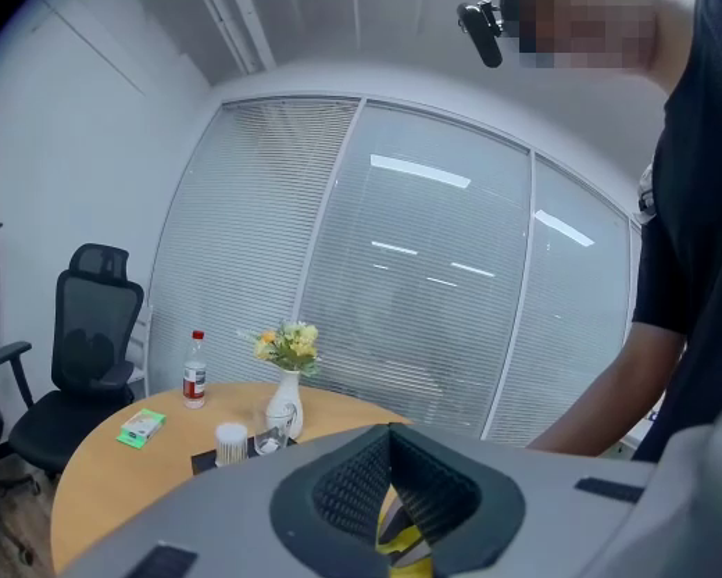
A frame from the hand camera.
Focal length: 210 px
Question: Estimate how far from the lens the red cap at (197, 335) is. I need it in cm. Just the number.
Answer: 51.5

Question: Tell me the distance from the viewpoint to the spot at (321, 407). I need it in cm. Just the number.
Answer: 70.6

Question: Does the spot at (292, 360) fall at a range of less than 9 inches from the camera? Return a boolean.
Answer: false

